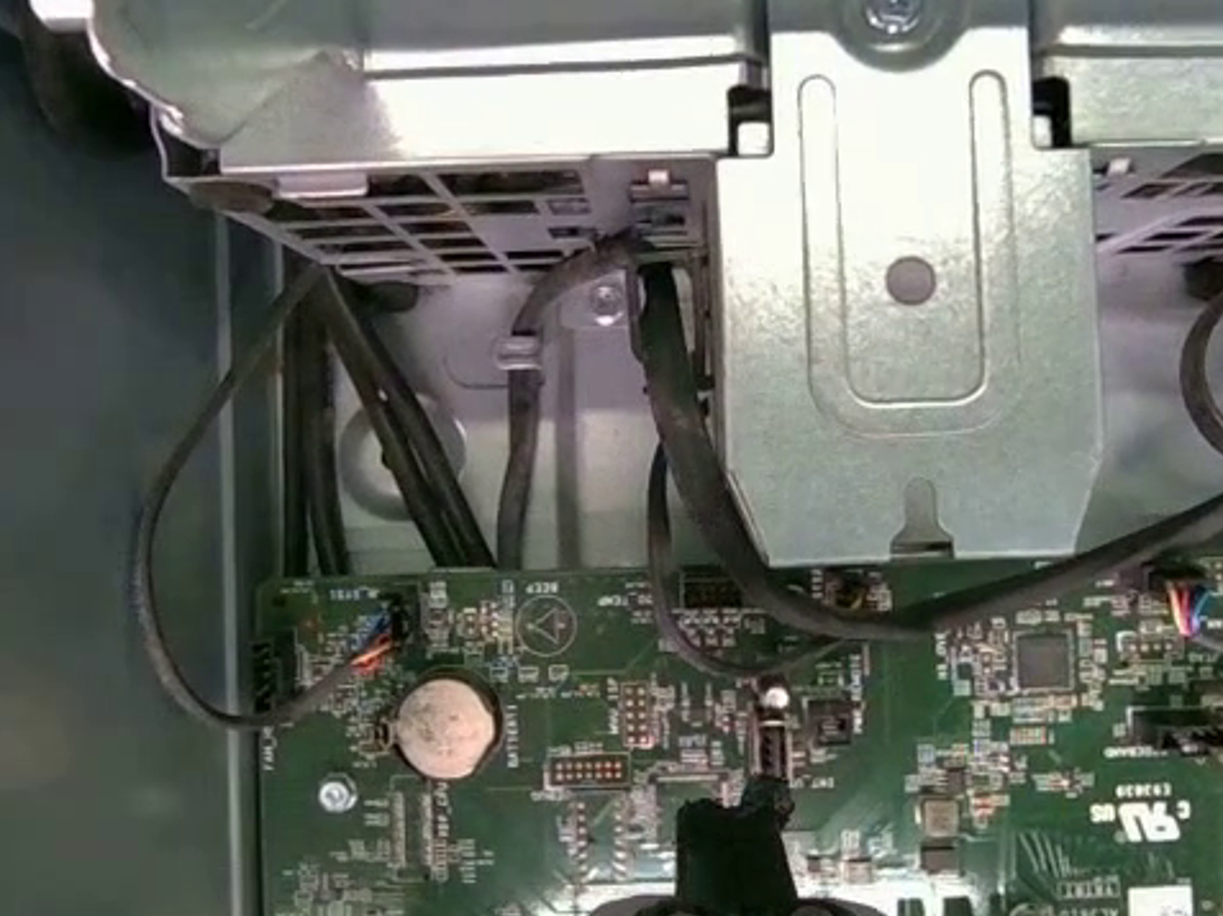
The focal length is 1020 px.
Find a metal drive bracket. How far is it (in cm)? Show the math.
Location: (908, 329)
Opposite edges: (717, 229), (1091, 213)
Span in the image = sqrt((1091 - 717)^2 + (229 - 213)^2) = 374 px
Real span ≈ 4.9 cm
Distance = focal length * real span / span in the image = 1020 * 4.9 / 374 = 13.4 cm
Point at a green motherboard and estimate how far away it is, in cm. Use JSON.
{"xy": [1062, 768], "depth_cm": 21.1}
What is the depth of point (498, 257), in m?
0.200
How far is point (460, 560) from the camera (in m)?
0.223
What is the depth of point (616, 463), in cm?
22.7
